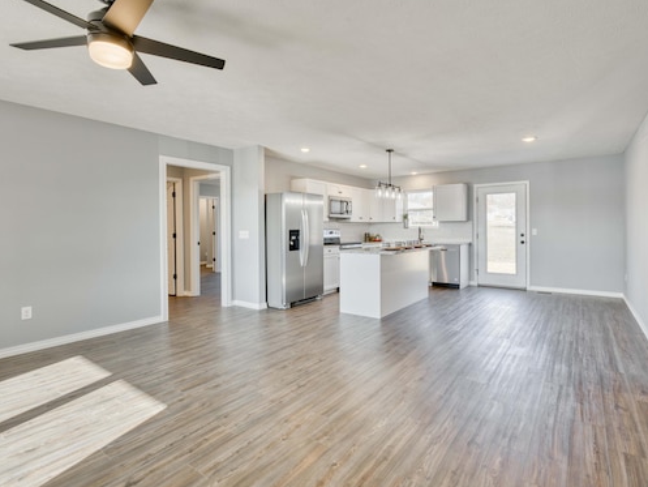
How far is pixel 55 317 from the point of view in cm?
416

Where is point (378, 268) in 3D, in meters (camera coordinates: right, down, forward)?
(0.76, 0.33, 4.79)

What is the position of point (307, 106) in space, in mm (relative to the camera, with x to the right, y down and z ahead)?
(-161, -1425, 3665)

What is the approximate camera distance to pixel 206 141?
17.5ft

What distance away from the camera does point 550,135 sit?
14.8 ft

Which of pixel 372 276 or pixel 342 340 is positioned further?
pixel 372 276

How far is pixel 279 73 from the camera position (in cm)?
292

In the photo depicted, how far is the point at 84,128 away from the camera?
14.1 feet

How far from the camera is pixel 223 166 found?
575cm

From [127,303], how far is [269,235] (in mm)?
2120

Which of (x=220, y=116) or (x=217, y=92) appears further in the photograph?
(x=220, y=116)

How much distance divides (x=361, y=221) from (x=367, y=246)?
3.58 feet

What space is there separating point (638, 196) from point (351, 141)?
3781 millimetres

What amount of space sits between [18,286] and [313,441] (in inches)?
141

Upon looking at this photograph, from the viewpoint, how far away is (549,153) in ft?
18.6

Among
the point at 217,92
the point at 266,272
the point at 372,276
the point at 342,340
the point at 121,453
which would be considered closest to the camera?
the point at 121,453

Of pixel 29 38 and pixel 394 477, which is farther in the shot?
pixel 29 38

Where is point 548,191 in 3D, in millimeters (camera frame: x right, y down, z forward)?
(4277, -996, 6374)

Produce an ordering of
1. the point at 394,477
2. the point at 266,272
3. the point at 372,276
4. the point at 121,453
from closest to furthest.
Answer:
the point at 394,477, the point at 121,453, the point at 372,276, the point at 266,272

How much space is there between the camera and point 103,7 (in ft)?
6.58

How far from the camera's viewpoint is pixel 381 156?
601 cm

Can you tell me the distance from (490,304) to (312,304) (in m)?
2.88

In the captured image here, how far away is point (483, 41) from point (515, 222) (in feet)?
17.7
